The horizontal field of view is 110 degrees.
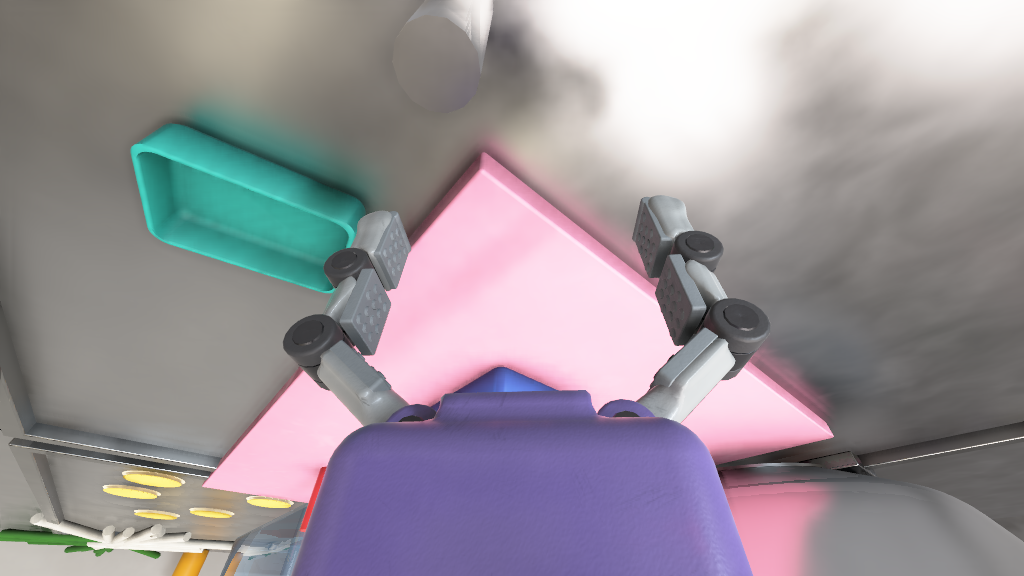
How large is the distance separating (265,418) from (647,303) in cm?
38.0

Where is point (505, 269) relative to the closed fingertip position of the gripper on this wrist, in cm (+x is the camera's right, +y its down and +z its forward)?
(-0.6, 1.3, 7.5)

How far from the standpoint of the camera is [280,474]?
50.9cm

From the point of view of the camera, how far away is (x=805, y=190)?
0.607ft

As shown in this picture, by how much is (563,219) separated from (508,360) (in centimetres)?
12.9

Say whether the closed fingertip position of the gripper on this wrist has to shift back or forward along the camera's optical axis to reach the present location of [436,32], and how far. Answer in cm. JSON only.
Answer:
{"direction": "back", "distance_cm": 5.1}

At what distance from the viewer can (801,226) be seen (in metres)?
0.20

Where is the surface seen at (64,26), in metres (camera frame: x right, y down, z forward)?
(-0.169, -0.099, 0.136)

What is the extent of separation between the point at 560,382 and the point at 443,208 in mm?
187

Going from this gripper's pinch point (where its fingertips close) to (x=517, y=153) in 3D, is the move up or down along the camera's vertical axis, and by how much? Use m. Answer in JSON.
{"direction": "up", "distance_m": 0.041}

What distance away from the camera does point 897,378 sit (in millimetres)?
329

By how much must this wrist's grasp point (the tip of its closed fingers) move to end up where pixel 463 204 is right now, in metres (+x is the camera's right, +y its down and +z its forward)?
(-0.025, -0.017, 0.043)

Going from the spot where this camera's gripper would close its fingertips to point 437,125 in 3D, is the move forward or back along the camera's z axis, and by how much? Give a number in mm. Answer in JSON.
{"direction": "forward", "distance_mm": 34}

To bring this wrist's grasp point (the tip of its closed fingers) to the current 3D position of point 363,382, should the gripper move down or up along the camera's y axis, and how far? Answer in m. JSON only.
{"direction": "down", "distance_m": 0.044}

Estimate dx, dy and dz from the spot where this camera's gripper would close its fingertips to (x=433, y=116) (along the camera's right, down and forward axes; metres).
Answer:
(-0.037, -0.053, 0.031)

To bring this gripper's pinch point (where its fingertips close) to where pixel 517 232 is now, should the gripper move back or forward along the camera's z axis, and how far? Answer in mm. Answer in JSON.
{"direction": "forward", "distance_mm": 56}

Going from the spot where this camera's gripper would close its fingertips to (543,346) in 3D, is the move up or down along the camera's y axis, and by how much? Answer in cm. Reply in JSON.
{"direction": "down", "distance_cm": 6.6}

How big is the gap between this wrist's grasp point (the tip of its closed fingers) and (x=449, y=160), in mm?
68

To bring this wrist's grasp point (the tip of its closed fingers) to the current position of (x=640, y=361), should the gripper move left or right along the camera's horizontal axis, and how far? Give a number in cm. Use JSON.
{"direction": "right", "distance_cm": 9.6}

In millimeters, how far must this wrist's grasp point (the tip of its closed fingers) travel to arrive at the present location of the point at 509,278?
83
